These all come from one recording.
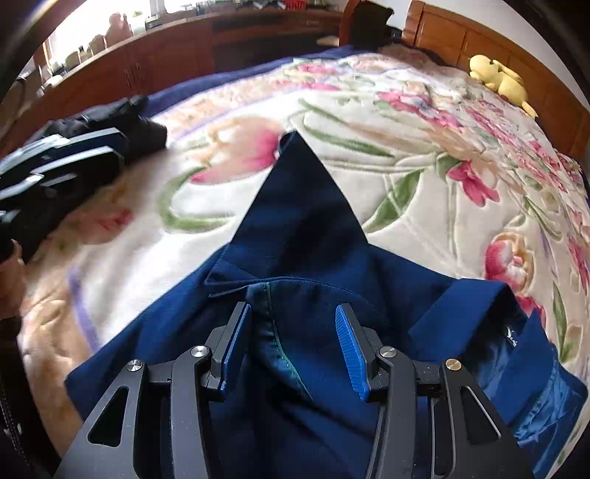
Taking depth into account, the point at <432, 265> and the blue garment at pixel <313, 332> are 13.8 cm apart.
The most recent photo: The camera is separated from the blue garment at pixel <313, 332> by 12.8 cm.
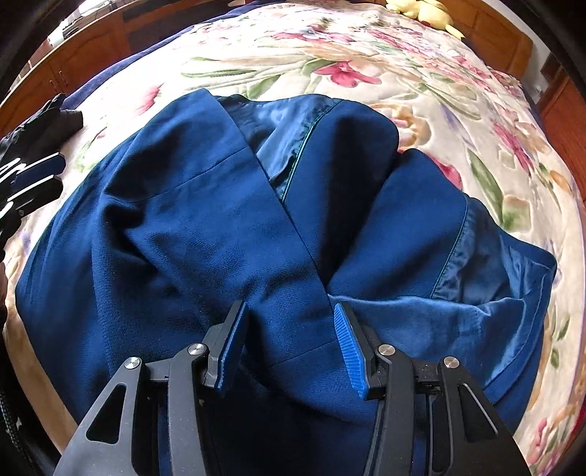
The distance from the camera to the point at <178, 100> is 13.9 cm.
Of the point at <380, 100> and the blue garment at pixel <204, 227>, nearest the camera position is the blue garment at pixel <204, 227>.
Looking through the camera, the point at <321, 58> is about 24.4 cm away.
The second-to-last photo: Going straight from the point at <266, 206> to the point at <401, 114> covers 36.5 cm.
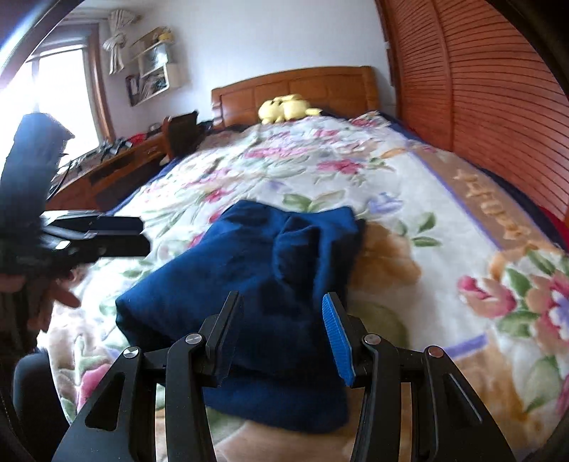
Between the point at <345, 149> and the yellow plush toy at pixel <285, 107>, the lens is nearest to the point at <345, 149>.
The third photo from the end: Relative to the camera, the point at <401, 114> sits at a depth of 34.3 cm.
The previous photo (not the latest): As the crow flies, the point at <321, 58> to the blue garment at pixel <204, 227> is 31.4 cm.
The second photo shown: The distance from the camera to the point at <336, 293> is 11.0 cm.
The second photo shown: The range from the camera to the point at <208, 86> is 20.3 cm.
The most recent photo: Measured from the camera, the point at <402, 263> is 27.3 cm away.
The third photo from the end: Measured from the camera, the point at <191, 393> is 5.1 cm away.
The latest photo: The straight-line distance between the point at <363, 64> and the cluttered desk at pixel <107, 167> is 220.5 cm.
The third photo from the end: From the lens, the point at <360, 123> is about 30.9 cm away.
